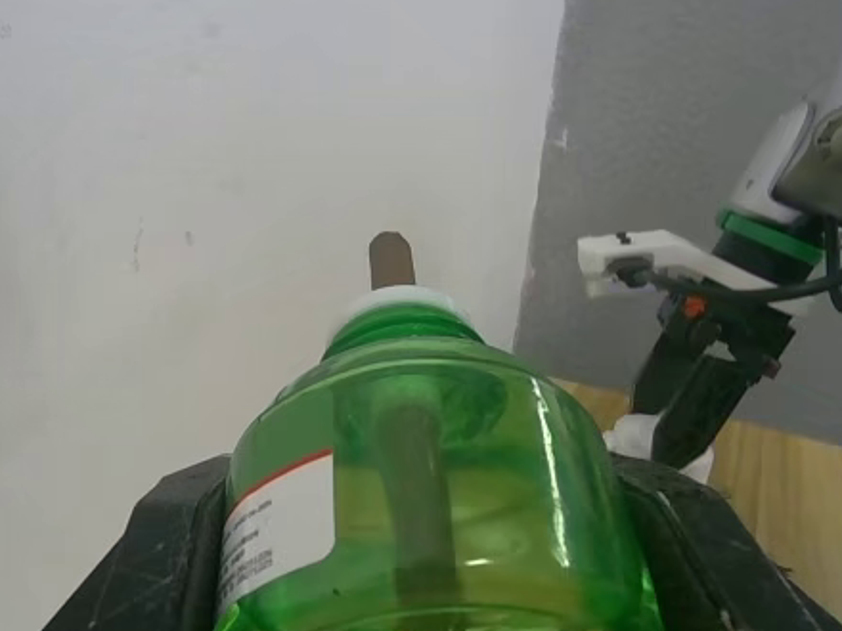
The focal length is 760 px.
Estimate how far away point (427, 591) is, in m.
0.062
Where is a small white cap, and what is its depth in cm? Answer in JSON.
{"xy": [397, 295], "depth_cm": 9.8}
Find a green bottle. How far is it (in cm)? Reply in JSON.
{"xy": [435, 591], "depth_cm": 6.2}
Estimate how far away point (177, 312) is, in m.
0.307
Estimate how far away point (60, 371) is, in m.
0.260
